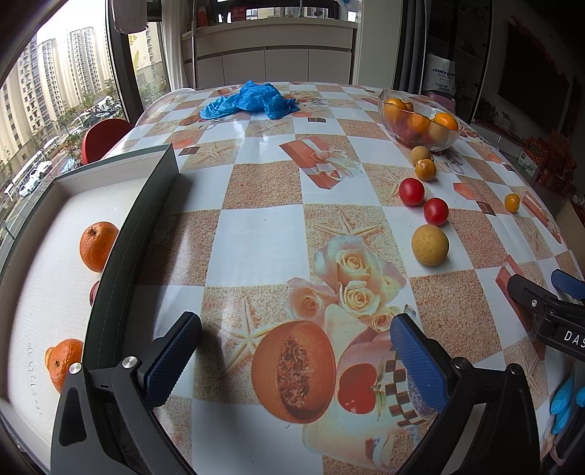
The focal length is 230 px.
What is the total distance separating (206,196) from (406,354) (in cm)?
18.1

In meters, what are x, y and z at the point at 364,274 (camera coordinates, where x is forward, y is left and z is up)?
(0.133, -0.043, -0.015)

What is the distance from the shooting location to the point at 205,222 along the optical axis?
0.16 m

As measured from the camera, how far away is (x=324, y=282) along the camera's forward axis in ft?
0.42

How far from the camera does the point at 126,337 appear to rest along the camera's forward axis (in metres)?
0.10

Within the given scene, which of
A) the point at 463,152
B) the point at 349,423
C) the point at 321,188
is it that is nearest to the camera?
the point at 349,423

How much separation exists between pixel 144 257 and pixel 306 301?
12.0 cm

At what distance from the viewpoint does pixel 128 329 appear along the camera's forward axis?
0.11 m

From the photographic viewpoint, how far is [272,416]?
8.4 centimetres

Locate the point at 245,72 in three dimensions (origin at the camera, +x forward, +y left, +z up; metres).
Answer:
(1.140, 0.330, 1.190)

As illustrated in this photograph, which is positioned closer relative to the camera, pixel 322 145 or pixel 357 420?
pixel 357 420

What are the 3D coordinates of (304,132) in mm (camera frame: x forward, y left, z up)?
(252, -11, 144)

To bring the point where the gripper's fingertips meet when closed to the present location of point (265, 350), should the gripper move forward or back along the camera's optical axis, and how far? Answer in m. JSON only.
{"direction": "back", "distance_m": 0.025}

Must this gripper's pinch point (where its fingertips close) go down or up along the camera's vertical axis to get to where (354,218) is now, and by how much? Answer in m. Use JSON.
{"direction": "up", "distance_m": 0.058}

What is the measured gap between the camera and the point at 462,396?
4.4 centimetres

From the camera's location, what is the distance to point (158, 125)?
12.12 inches

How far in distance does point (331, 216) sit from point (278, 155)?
0.329 feet

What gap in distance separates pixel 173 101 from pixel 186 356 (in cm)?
57.5

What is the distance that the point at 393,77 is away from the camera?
106.7cm

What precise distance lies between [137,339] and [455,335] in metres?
0.19

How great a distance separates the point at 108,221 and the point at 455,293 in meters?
0.29

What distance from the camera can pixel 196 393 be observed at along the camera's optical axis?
0.09m

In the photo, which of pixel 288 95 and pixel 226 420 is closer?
pixel 226 420

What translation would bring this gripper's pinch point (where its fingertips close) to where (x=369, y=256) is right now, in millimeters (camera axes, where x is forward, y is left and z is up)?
(10, -49, 30)

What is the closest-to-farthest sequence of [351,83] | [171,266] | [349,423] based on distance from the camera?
1. [349,423]
2. [171,266]
3. [351,83]

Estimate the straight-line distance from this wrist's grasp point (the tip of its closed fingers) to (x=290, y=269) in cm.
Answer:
2.4

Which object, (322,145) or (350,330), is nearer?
(350,330)
